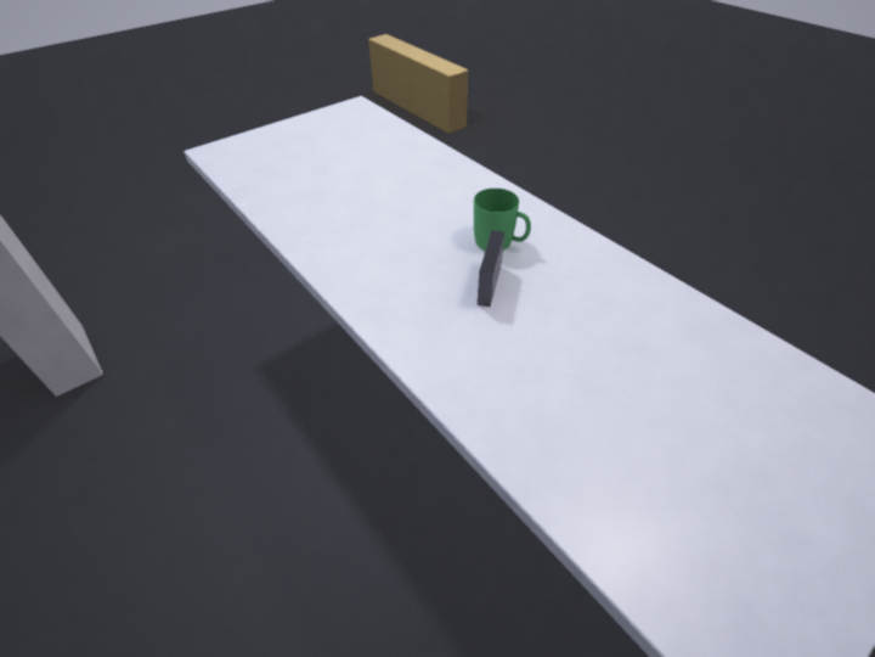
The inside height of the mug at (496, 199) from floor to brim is 3.4 inches.
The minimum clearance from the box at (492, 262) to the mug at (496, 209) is 1.2 inches.
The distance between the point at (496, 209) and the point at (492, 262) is 7.9 inches.
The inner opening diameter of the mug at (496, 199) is 3.2 inches.
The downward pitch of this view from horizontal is 46 degrees.
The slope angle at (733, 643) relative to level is 0 degrees.
